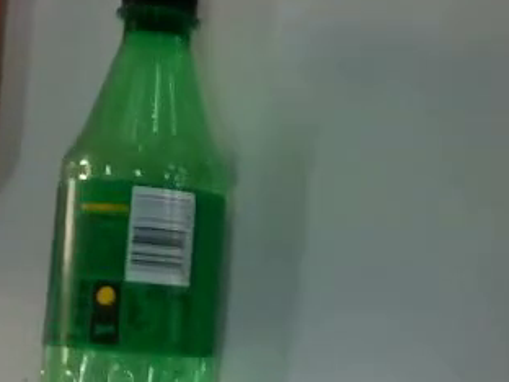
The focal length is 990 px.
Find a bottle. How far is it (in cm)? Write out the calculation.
Location: (128, 379)
Edges: (50, 289), (217, 306)
Span in pixels = sqrt((217 - 50)^2 + (306 - 289)^2) = 168 px
Physical span: about 6.1 cm
Distance from the camera = focal length * physical span / span in pixels = 990 * 6.1 / 168 = 35.9 cm
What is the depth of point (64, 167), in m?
0.371
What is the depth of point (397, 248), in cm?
39.9
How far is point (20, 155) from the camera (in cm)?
42.4
